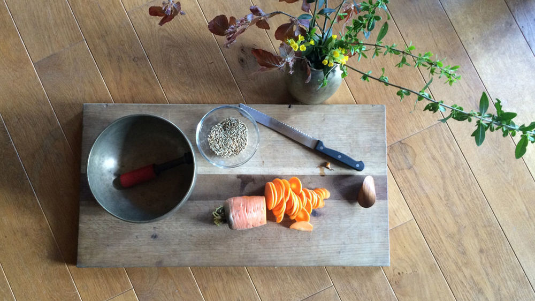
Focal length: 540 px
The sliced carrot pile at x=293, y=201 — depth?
1.16m
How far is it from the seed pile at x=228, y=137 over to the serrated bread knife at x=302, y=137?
0.17m
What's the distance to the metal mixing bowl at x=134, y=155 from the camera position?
1.21m
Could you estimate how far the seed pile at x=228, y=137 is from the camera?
1.20m
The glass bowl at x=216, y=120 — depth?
1.23m
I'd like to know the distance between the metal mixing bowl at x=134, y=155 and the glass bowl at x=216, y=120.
0.20m
